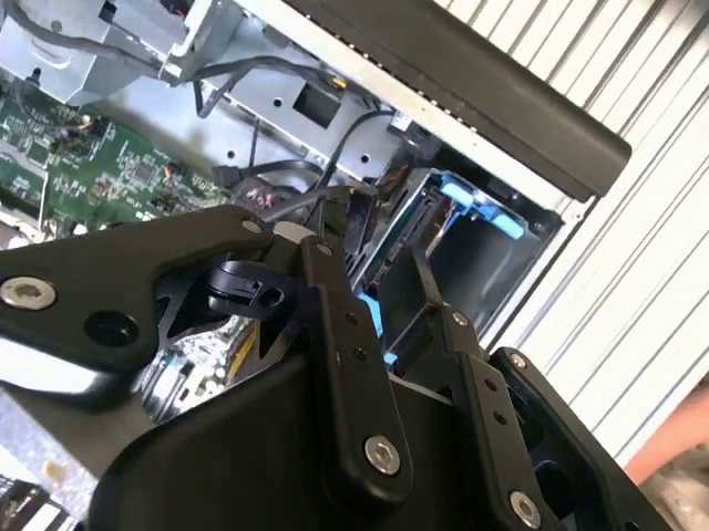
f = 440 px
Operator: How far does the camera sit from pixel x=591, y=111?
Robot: Close to 36.0 cm.
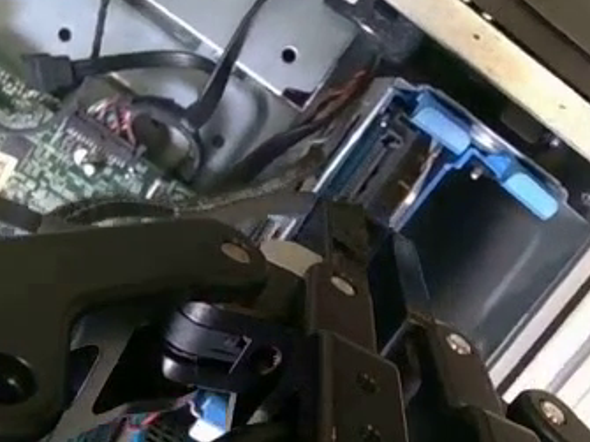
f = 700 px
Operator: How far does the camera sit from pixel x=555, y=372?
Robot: Close to 36.9 cm.
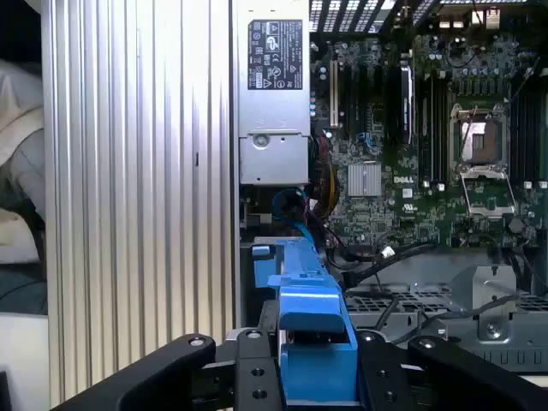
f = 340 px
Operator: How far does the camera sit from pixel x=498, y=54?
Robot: Close to 44.5 cm.
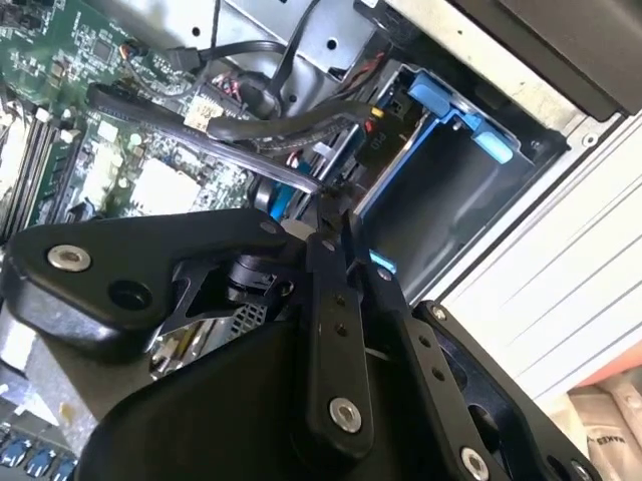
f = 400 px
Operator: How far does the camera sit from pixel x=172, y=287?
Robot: Close to 7.6 cm.
